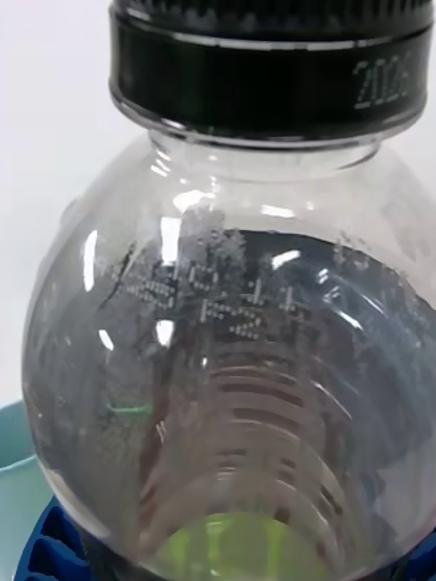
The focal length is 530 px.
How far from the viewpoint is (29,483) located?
17.91 inches

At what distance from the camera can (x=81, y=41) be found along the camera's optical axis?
470mm

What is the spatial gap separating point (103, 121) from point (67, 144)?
5.6 cm

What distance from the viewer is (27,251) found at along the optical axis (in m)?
0.618

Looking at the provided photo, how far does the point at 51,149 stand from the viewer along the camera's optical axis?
533mm

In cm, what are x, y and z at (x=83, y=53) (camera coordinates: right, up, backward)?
(-11.9, 21.0, -47.1)

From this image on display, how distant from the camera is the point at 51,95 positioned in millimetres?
506

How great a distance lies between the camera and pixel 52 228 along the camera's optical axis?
1.899 ft

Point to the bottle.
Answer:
[261,407]

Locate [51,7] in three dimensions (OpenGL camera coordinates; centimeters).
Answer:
(-15.0, 25.5, -47.8)

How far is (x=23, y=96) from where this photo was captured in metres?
0.529

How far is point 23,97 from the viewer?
530 mm
